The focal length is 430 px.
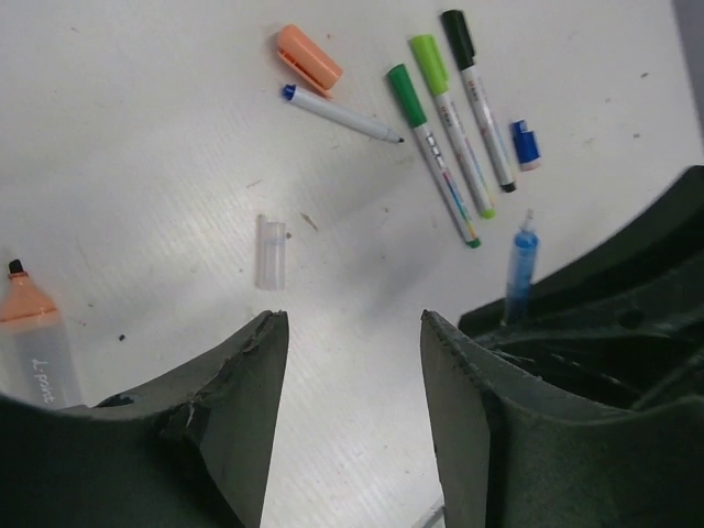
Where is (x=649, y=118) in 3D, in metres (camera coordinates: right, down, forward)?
(0.309, -0.156, 0.444)

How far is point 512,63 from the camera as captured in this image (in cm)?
34.7

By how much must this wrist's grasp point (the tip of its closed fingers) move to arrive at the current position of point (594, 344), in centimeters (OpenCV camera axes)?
(10.3, 1.5, 3.3)

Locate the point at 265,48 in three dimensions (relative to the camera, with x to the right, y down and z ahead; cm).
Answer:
(-5.1, -12.8, 25.1)

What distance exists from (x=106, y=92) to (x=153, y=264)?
0.088 meters

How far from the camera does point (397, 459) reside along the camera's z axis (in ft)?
1.003

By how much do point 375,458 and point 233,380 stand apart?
0.240m

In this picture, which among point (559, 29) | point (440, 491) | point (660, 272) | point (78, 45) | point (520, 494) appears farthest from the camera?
point (559, 29)

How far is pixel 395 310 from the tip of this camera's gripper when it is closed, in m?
0.154

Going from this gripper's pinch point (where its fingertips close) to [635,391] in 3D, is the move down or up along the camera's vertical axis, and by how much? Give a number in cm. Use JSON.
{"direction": "down", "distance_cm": 3.4}

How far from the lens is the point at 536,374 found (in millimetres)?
205

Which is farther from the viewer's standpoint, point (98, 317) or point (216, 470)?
point (98, 317)

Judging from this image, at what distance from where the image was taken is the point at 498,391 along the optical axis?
8.0 cm

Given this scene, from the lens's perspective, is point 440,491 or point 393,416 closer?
point 393,416

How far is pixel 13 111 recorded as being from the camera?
0.196 m

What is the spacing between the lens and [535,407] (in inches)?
2.74

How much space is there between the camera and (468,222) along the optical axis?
0.317 meters

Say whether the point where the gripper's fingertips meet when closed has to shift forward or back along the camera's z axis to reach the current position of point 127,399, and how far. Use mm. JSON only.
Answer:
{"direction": "back", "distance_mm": 76}

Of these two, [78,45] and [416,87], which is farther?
[416,87]

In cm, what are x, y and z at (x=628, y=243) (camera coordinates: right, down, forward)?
(11.1, -1.0, 17.2)

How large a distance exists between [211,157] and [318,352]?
0.133 metres

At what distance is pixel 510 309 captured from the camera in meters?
0.191

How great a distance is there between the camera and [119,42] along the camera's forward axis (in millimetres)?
215

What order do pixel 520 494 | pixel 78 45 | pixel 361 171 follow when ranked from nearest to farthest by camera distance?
pixel 520 494
pixel 78 45
pixel 361 171

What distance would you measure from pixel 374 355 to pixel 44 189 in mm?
209

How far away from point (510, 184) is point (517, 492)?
0.309 meters

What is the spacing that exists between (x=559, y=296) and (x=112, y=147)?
224 mm
